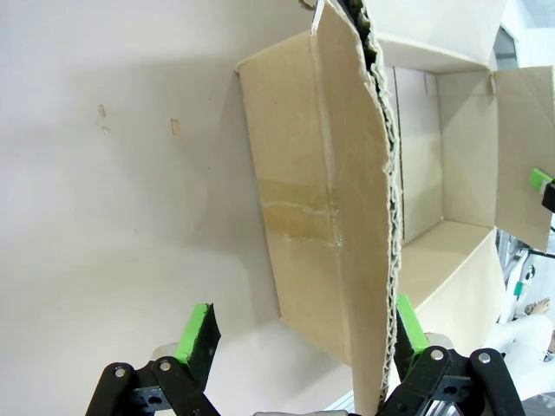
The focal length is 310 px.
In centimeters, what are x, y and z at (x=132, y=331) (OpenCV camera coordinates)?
(-12.0, 9.8, 22.9)

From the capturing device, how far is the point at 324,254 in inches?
8.37

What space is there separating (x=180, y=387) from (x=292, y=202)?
165mm

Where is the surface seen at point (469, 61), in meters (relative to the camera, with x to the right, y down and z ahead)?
(0.229, -0.180, 0.297)

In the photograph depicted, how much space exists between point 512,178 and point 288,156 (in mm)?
345

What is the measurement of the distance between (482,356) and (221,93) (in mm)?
244

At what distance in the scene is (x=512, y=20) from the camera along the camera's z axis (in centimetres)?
77.3

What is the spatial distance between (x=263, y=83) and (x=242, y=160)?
71 mm

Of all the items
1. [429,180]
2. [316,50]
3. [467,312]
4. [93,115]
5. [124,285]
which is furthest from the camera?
[429,180]

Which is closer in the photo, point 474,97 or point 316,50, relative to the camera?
point 316,50

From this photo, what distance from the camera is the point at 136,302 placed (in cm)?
22.9

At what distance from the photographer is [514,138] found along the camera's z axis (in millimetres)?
330

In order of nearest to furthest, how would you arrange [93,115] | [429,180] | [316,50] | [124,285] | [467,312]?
[316,50], [93,115], [124,285], [467,312], [429,180]

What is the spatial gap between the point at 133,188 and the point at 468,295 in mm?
395

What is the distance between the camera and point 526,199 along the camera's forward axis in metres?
0.33

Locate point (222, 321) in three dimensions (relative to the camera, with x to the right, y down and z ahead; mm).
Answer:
(-51, 100, 278)

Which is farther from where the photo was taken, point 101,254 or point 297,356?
point 297,356

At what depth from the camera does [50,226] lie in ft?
0.60

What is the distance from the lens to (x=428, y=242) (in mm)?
419

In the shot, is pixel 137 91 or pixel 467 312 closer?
pixel 137 91

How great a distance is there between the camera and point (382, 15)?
0.19 m

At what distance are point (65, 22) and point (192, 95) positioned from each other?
4.68 inches

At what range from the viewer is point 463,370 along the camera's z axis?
0.08 meters
